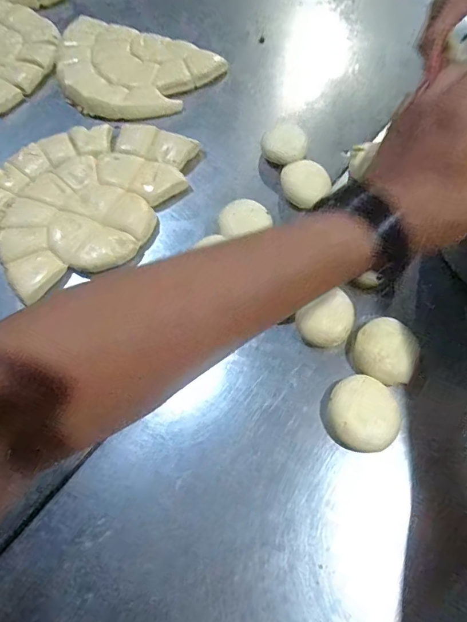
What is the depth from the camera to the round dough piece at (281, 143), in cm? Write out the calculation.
Edge pixels: (260, 143), (307, 143)
Actual size parallel to the image plane ≈ 5.7 cm
Size in pixels = 307 - 260 = 47 px
Focal length ≈ 430 px
Depth = focal length × actual size / size in pixels = 430 × 5.7 / 47 = 52.1 cm
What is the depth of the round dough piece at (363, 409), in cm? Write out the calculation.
Edge pixels: (364, 375), (364, 453)
Actual size parallel to the image plane ≈ 7.0 cm
Size in pixels = 453 - 375 = 78 px
Depth = focal length × actual size / size in pixels = 430 × 7.0 / 78 = 38.6 cm
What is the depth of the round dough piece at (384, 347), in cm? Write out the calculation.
Edge pixels: (349, 351), (419, 351)
Actual size parallel to the image plane ≈ 6.4 cm
Size in pixels = 419 - 349 = 70 px
Depth = focal length × actual size / size in pixels = 430 × 6.4 / 70 = 39.3 cm
